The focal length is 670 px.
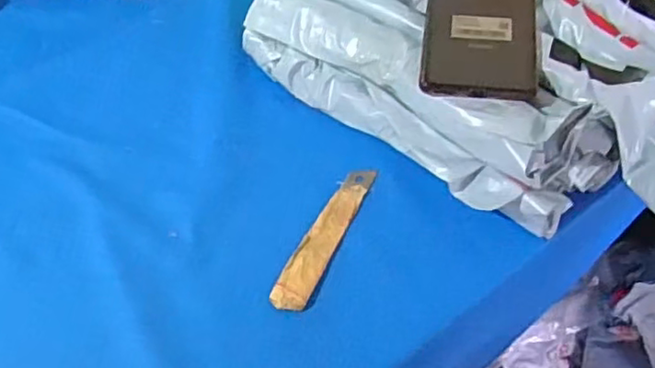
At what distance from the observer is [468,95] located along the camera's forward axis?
42.6 cm

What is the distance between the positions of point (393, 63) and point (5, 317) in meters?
0.293

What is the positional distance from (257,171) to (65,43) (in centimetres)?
20.2

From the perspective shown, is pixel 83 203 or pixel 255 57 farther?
pixel 255 57

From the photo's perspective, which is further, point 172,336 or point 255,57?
point 255,57

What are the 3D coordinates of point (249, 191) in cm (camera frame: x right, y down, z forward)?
(-5.3, 0.5, 46.5)

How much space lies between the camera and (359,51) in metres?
0.469

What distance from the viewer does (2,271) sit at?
44.0cm

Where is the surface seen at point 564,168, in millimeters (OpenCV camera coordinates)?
(154, -10, 426)

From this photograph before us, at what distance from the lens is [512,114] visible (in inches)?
16.39

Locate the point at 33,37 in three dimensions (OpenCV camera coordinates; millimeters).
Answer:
(-233, -117, 545)

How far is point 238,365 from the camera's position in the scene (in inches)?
15.84

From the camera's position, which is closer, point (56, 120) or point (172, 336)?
point (172, 336)

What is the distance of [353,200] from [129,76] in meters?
0.206

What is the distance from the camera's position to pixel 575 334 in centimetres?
98.9

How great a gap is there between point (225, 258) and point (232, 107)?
12.6 centimetres

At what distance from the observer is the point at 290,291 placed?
1.382 ft

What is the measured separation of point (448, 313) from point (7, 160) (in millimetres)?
317

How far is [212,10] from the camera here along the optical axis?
0.551 metres

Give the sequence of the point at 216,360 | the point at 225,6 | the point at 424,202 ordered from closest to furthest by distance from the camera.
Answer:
the point at 216,360 → the point at 424,202 → the point at 225,6

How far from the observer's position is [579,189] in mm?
433

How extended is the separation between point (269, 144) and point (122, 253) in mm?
123

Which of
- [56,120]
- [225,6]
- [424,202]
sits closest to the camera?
[424,202]
